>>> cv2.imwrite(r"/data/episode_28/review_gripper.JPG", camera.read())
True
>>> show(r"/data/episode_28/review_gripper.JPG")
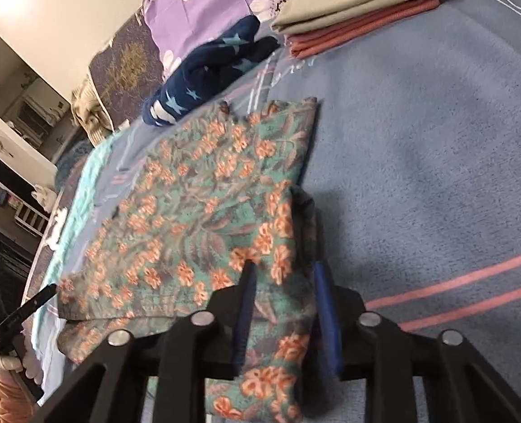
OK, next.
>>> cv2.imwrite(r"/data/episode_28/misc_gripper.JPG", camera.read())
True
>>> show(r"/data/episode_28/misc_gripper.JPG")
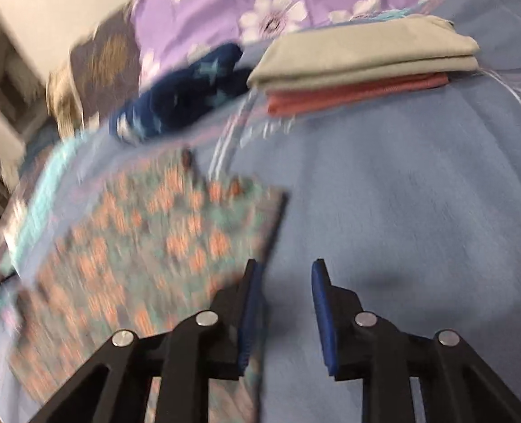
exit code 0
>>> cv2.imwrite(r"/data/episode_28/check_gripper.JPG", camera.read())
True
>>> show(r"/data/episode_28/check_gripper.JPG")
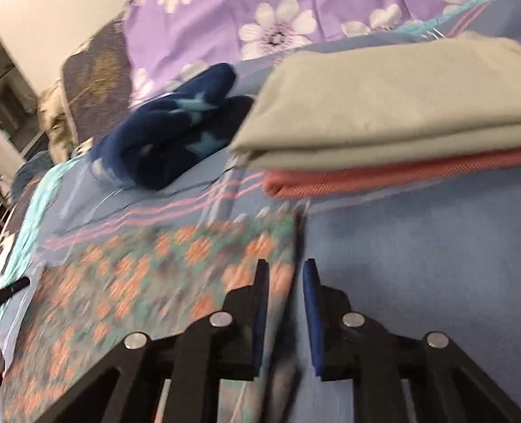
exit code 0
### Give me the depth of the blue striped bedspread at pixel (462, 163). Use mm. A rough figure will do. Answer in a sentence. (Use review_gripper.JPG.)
Its depth is about 114 millimetres.

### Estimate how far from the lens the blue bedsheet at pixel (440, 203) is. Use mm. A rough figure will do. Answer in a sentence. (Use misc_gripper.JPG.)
Its depth is about 143 millimetres.

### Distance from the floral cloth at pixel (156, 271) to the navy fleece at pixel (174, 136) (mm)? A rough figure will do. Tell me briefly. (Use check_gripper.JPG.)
approx 169 millimetres

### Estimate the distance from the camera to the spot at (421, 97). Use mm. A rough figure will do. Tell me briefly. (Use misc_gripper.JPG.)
203 millimetres or so.

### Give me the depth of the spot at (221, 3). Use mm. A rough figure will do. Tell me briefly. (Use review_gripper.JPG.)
Roughly 811 millimetres from the viewpoint.

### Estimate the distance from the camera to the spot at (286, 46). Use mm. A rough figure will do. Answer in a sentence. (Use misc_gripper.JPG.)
Its depth is about 272 millimetres.

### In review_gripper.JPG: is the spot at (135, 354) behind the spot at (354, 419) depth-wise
No.

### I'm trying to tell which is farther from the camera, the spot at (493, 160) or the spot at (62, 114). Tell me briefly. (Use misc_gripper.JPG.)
The spot at (62, 114), I'd say.

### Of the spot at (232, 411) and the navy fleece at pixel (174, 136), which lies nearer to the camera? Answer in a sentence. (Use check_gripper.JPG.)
The spot at (232, 411) is in front.

